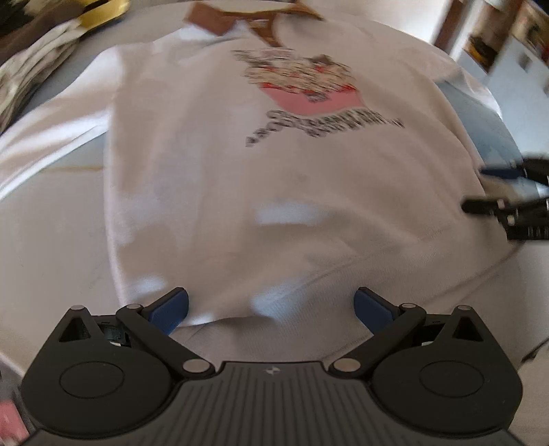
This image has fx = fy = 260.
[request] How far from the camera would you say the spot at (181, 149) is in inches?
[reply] 8.3 inches.
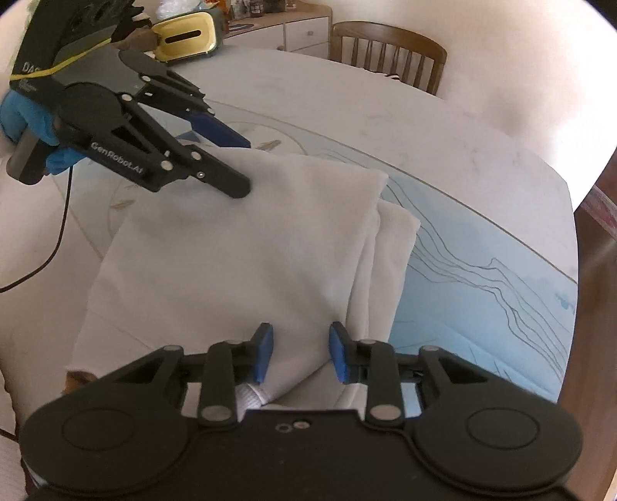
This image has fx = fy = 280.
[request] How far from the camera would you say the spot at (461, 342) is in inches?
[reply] 7.8 inches.
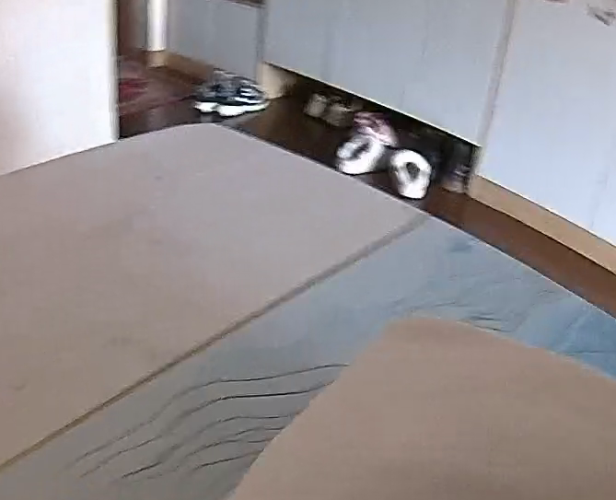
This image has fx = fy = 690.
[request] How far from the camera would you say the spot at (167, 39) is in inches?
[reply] 120.0 inches.
